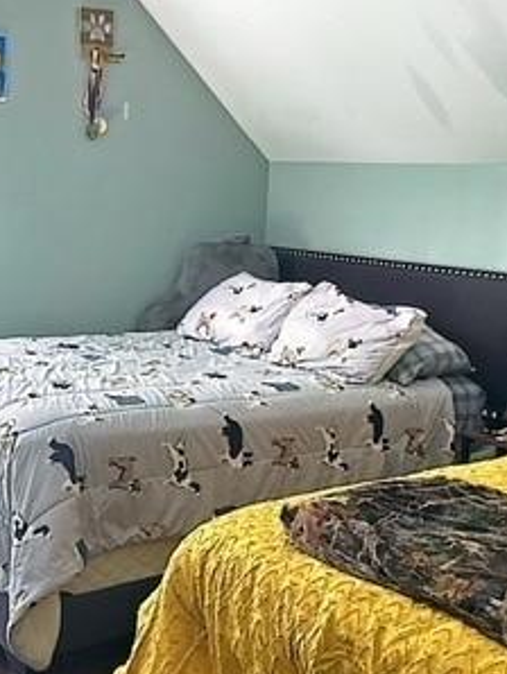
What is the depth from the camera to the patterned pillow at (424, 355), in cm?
381.1
